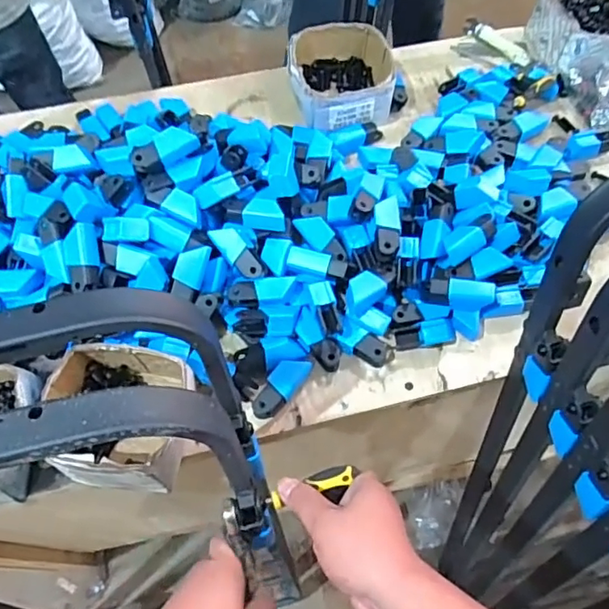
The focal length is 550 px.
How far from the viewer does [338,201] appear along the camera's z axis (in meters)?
0.743

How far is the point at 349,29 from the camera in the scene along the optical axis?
91.3 centimetres

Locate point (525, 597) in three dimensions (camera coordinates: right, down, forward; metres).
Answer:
(0.318, 0.421, 0.791)

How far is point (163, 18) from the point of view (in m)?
2.381

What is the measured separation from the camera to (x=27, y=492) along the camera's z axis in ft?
2.033

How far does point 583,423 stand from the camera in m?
0.530

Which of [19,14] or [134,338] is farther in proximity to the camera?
[19,14]

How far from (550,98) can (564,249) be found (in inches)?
21.76

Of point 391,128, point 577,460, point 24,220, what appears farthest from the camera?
point 391,128

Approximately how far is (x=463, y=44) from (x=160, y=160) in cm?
65.3

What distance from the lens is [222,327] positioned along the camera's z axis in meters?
0.707

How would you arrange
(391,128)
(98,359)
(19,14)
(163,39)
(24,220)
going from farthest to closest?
1. (163,39)
2. (19,14)
3. (391,128)
4. (24,220)
5. (98,359)

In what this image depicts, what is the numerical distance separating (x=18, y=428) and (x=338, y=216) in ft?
1.658

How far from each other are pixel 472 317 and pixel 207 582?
441mm

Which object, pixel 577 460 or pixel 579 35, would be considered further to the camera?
pixel 579 35

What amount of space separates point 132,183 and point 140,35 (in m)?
0.285

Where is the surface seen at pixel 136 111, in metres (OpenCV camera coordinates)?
(-0.258, -0.296, 0.843)

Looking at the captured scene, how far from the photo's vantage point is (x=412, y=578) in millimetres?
374

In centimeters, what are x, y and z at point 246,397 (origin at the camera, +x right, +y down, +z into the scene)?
(-7.0, 11.3, 66.6)

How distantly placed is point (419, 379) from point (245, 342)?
8.70 inches

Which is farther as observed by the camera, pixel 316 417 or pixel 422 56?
pixel 422 56

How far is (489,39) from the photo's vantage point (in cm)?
101.3

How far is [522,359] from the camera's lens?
0.627 metres
